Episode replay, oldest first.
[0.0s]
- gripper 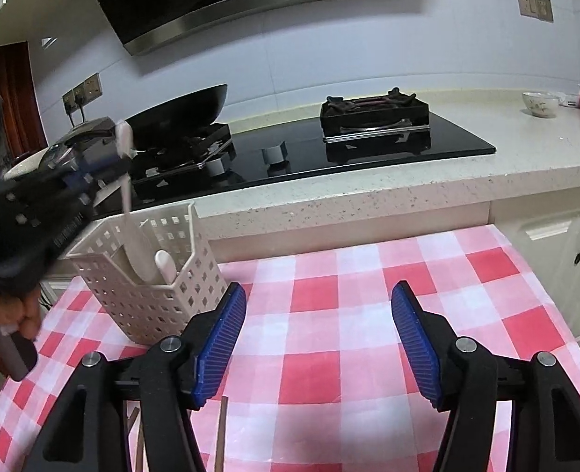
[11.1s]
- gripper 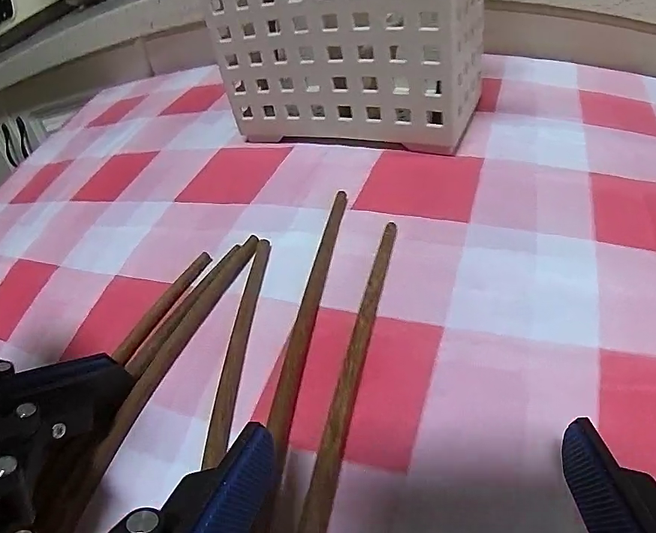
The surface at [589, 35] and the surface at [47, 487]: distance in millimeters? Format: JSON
{"estimate_mm": 434}

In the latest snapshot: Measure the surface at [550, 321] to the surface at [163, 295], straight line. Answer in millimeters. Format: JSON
{"estimate_mm": 165}

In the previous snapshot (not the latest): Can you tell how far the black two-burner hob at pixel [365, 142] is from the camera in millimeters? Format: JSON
{"estimate_mm": 475}

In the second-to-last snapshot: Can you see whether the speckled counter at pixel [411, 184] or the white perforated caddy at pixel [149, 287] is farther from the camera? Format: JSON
{"estimate": "speckled counter"}

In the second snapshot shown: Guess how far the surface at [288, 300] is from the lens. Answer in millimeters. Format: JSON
{"estimate_mm": 187}

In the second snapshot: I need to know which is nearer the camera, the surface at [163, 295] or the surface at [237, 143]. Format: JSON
{"estimate": "surface at [163, 295]"}

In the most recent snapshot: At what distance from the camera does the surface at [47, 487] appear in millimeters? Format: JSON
{"estimate_mm": 145}

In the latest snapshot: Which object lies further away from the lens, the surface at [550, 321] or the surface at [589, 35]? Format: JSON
{"estimate": "surface at [589, 35]"}

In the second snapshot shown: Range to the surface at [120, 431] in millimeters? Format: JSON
{"estimate_mm": 157}

